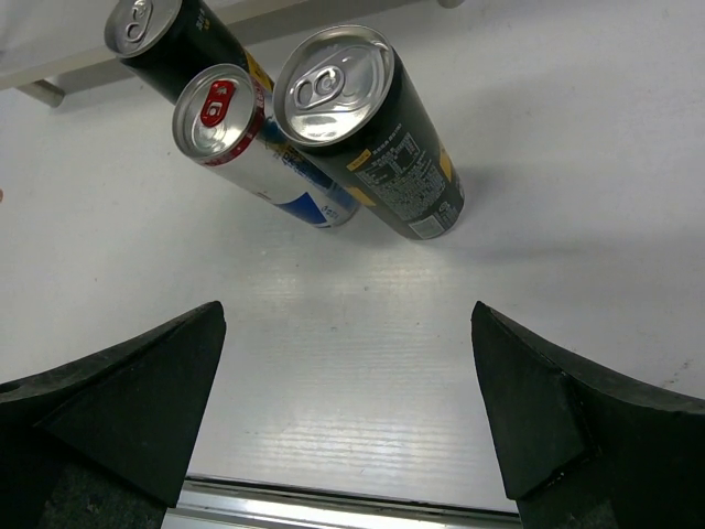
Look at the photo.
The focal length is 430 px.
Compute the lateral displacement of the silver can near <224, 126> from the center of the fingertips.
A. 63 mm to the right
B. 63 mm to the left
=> B. 63 mm to the left
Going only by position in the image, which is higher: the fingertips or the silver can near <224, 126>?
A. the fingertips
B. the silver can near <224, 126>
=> B. the silver can near <224, 126>
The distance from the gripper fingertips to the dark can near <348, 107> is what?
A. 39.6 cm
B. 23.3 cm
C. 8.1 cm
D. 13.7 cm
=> C. 8.1 cm
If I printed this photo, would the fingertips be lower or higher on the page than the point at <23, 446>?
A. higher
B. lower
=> A. higher
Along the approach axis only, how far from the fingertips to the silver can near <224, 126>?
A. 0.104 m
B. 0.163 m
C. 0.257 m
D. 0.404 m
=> A. 0.104 m
